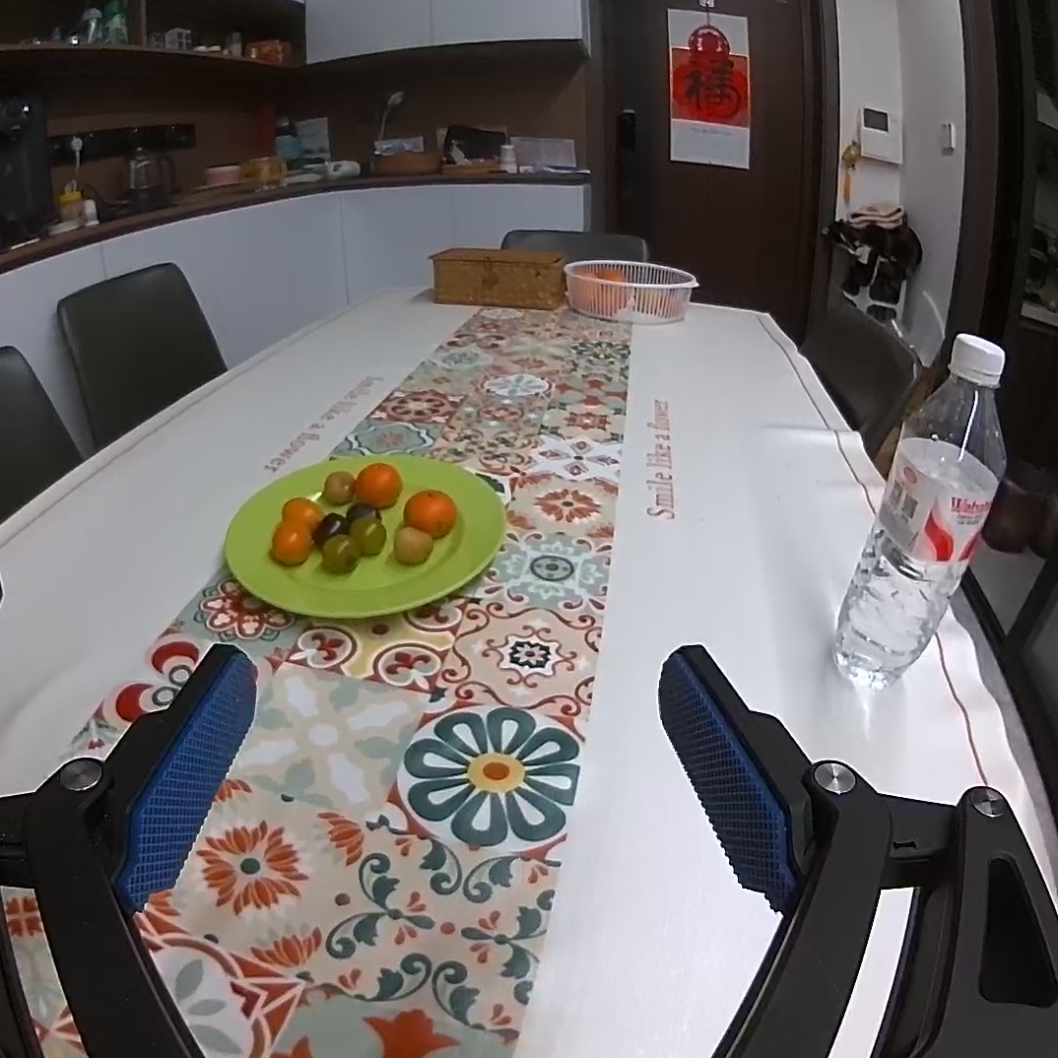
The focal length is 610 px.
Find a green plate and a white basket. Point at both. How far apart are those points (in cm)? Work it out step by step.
Green plate: pixel (379, 586), depth ≈ 42.2 cm
White basket: pixel (604, 289), depth ≈ 102.4 cm
Offset in the image plane ≈ 52.1 cm
Depth offset = 102.4 - 42.2 = 60.2 cm
Straight-line distance = √(offset in the image plane² + depth offset²) = √(52.1² + 60.2²) = 79.6 cm
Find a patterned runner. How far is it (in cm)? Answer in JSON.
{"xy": [358, 911], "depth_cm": 22.1}
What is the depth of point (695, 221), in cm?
218.3
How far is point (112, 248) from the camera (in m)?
1.12
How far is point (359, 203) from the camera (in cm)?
205.5
